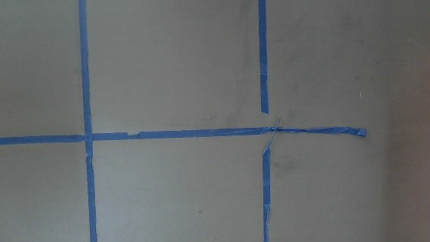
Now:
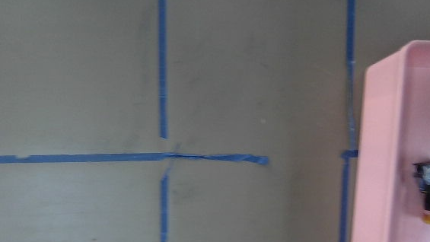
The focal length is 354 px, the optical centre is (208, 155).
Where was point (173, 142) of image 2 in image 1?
[274, 117]
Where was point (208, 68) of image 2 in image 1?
[307, 46]
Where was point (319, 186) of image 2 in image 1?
[416, 156]
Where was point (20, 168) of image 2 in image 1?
[131, 145]
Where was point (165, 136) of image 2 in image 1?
[266, 111]
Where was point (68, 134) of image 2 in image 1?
[176, 111]
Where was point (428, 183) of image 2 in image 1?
out of view
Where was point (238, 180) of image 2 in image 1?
[337, 152]
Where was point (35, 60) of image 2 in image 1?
[145, 43]
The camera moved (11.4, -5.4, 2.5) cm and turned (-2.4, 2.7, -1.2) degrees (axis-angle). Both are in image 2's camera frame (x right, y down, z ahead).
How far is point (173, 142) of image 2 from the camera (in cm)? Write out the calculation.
Match in image 1: (274, 117)
Lens distortion: small
Without the rotation = (274, 117) rotated by (2.4, -2.7, 1.2) degrees = (258, 103)
Parallax in x = 258 − 173 = 85 px
Pixels from centre = 258 − 208 = 50 px
Depth = (focal length × move right − pixels from centre × move ahead) / parallax = (354 × 11.4 − 50 × 2.5) / 85 = (4035.6 − 125) / 85 = 3910.6 / 85 = 46.0 cm
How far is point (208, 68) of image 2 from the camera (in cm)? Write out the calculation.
Match in image 1: (307, 46)
Lens distortion: small
Without the rotation = (307, 46) rotated by (2.4, -2.7, 1.2) degrees = (293, 33)
Parallax in x = 293 − 208 = 85 px
Pixels from centre = 293 − 208 = 85 px
Depth = (focal length × move right − pixels from centre × move ahead) / parallax = (354 × 11.4 − 85 × 2.5) / 85 = (4035.6 − 212.5) / 85 = 3823.1 / 85 = 45.0 cm
